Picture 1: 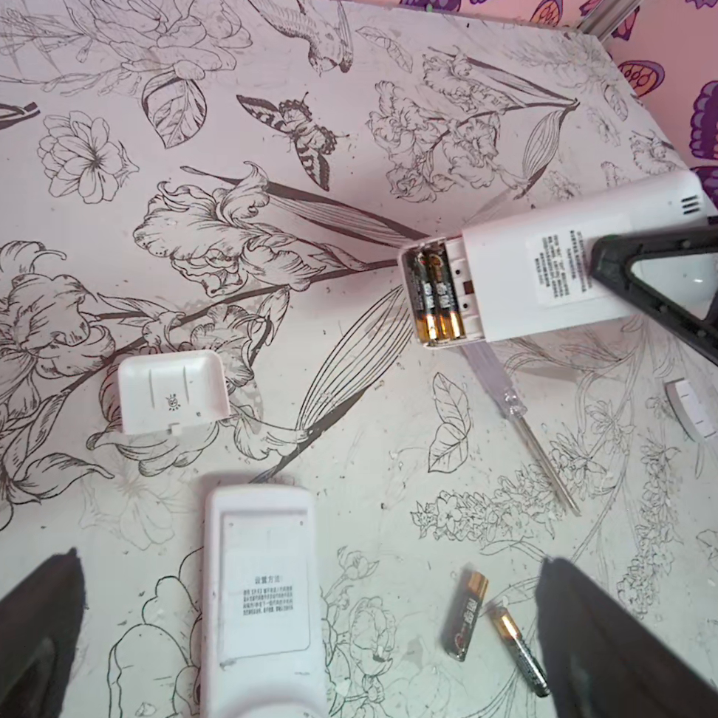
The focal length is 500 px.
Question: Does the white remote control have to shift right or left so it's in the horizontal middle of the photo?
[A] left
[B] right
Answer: A

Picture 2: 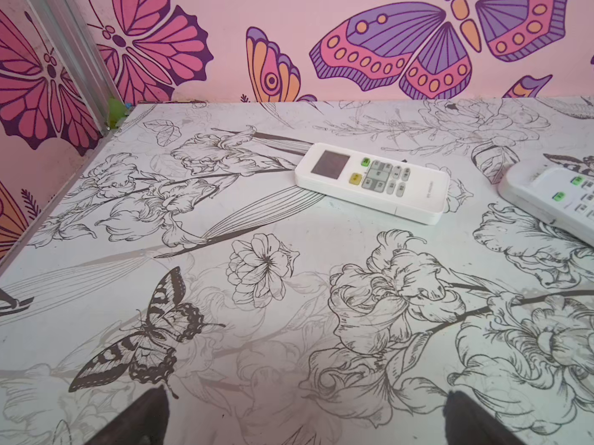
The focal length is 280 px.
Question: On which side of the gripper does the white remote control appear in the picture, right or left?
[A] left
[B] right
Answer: B

